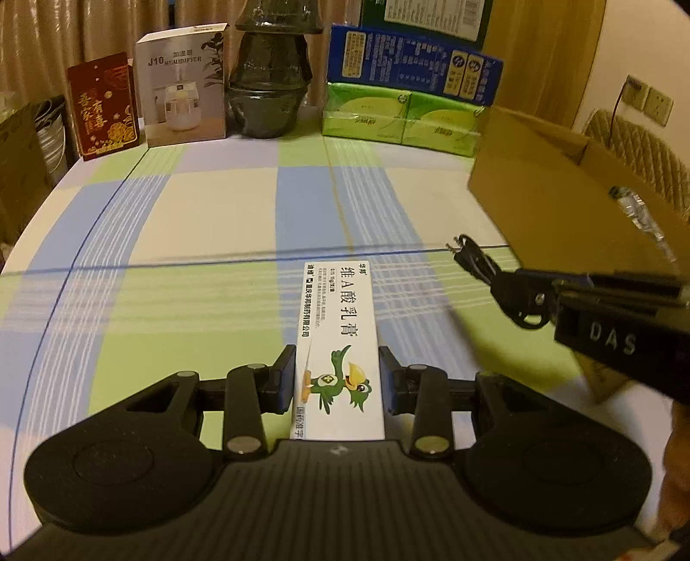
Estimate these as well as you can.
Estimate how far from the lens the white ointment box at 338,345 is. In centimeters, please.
14.0 cm

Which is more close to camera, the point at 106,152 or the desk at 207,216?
The desk at 207,216

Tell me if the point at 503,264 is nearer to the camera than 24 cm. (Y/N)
N

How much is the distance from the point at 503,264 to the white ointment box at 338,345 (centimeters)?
24.4 cm

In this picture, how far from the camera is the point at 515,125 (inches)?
11.2 in

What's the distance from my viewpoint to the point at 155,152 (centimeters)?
40.1 cm

